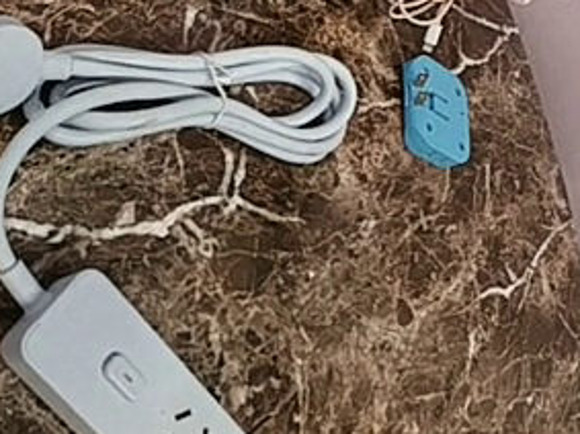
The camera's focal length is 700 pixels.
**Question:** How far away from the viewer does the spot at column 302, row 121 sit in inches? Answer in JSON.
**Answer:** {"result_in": 14.1}

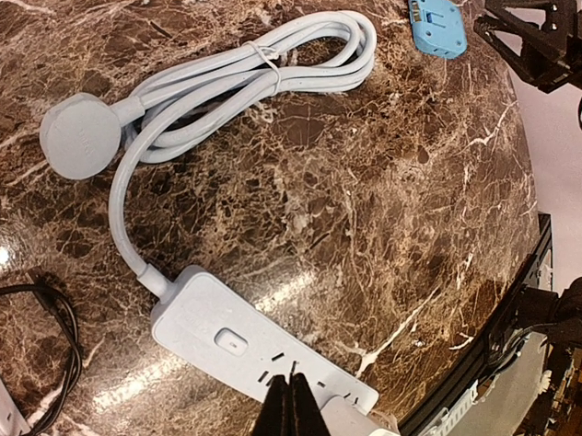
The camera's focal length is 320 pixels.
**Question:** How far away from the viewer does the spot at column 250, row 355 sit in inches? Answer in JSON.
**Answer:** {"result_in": 6.1}

